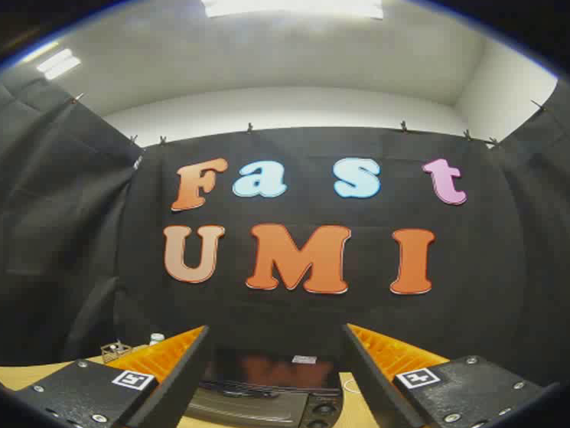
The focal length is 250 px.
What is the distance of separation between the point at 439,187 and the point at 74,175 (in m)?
1.540

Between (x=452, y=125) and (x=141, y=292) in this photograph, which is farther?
(x=452, y=125)

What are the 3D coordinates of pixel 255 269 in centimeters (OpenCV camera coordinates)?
(-10.4, 22.7, 86.6)

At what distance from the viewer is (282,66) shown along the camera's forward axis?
174.2cm

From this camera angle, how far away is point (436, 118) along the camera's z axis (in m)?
1.733

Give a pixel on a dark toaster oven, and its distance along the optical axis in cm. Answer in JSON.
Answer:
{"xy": [272, 397], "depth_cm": 28.8}

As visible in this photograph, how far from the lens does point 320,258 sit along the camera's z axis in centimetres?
83.8

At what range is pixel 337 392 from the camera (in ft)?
0.991

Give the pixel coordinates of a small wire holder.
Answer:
[115,351]

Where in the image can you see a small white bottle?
(156, 337)

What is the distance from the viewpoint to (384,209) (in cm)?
86.0

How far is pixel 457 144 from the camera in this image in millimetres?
909

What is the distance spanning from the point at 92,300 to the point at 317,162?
47.89 inches

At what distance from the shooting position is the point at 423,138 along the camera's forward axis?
0.944m

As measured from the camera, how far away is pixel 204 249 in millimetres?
932

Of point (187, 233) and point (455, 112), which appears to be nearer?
point (187, 233)

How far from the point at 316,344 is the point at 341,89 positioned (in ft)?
7.079

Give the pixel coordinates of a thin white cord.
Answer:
(350, 386)

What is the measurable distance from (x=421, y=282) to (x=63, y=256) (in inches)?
55.07

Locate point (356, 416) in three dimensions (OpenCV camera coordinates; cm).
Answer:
(14.7, 44.4, 31.5)

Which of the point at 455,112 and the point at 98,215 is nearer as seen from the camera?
the point at 98,215
